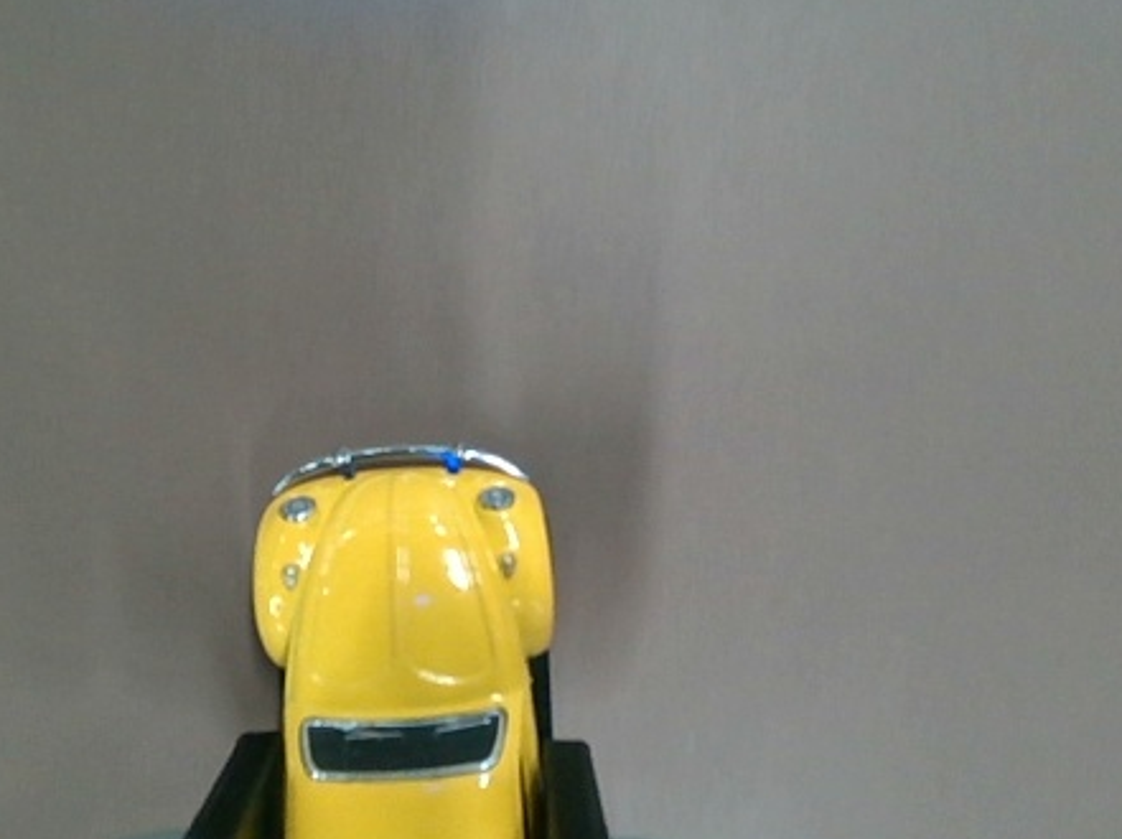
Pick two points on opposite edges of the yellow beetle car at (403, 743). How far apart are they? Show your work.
True size ≈ 3.6 cm
Edge pixels: (286, 743), (538, 743)
Size in pixels = 538 - 286 = 252 px
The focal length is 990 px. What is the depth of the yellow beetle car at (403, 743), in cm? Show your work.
Distance from the camera = focal length · true size / size in pixels = 990 · 3.6 / 252 = 14.1 cm
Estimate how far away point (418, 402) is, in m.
0.166
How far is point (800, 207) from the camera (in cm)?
16.7
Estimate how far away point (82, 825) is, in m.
0.169
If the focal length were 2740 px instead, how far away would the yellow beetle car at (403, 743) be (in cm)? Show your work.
Distance from the camera = focal length · true size / size in pixels = 2740 · 3.6 / 252 = 39.1 cm
